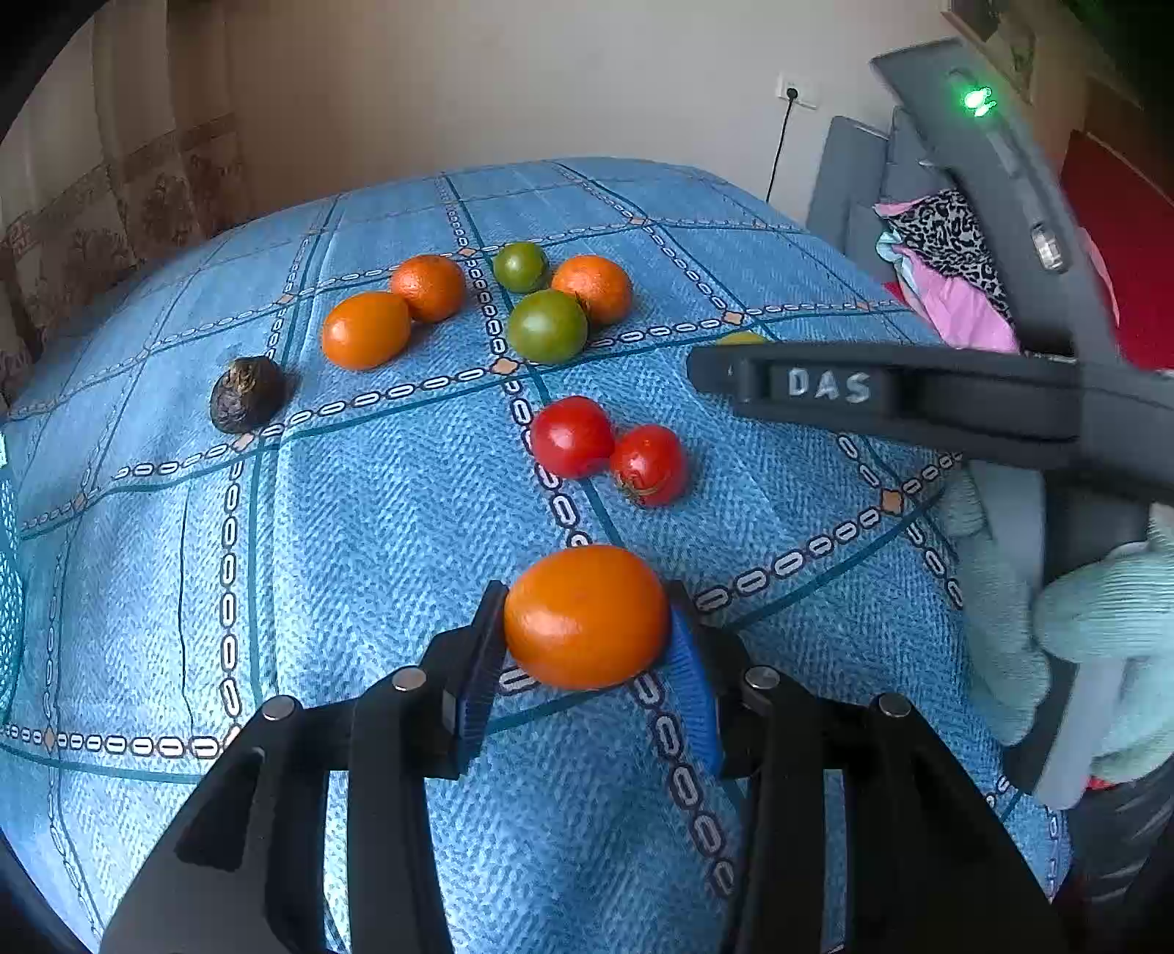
Out of the large green tomato @ (548, 323) and the orange fruit @ (588, 610), which is closer in?
The orange fruit is the nearer one.

I need the actual distance from the blue patterned cloth @ (572, 787) to the large green tomato @ (548, 323), not the on-screen one. A rough figure will do.
My estimate is 0.16 meters.

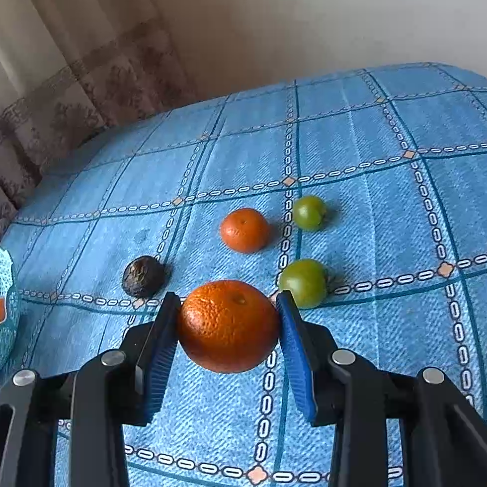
Out of the dark round fruit @ (144, 276) and the green fruit @ (301, 278), which is closer in?
The green fruit is the nearer one.

I need the actual distance from the blue bedspread @ (469, 258) to the orange round fruit @ (229, 325), not the on-screen one. A rough figure will do.
My estimate is 0.19 meters.

